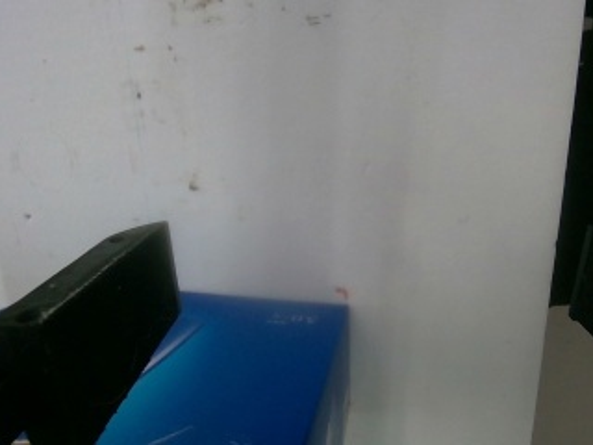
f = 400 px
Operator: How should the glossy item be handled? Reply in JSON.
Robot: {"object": "glossy blue box", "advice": "Grip it gently by its sides to avoid denting or scratching it."}
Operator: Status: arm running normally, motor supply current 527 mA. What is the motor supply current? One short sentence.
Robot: The motor supply current is 527 mA.
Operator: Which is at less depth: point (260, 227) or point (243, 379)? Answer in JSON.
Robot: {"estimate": "point (243, 379)"}
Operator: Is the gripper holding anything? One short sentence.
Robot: The gripper doesn't appear to be holding anything.
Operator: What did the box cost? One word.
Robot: Unknown
